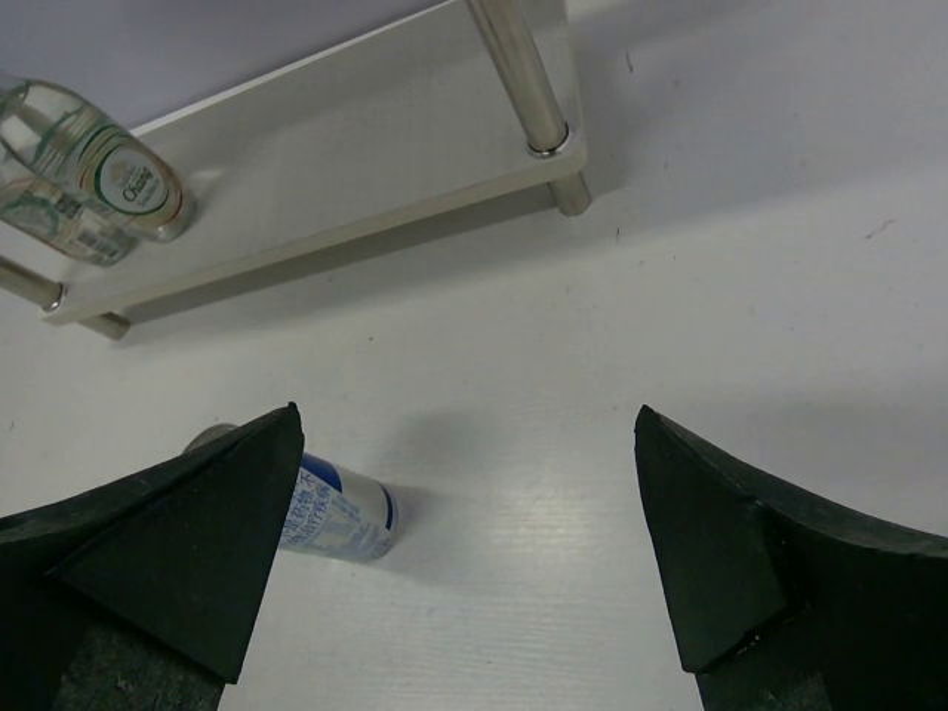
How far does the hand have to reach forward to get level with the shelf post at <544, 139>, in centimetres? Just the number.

24.3

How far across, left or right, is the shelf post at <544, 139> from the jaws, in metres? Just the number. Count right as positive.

0.038

